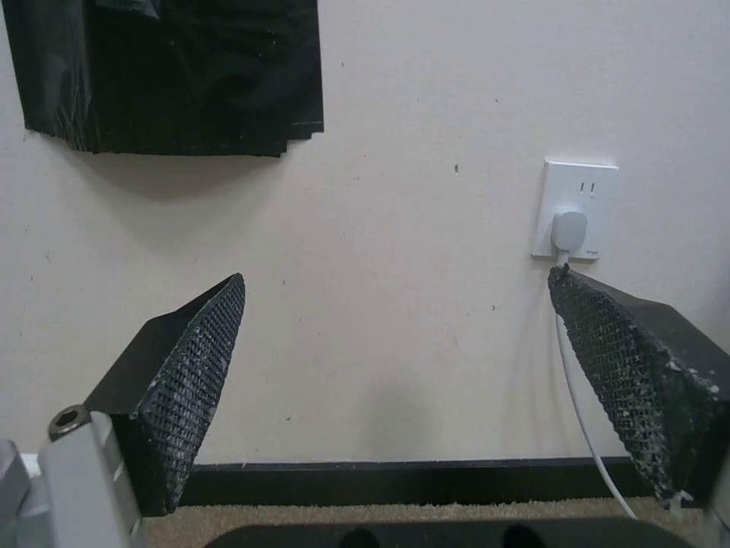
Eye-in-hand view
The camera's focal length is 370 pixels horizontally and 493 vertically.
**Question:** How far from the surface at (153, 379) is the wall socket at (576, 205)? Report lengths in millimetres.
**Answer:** 466 mm

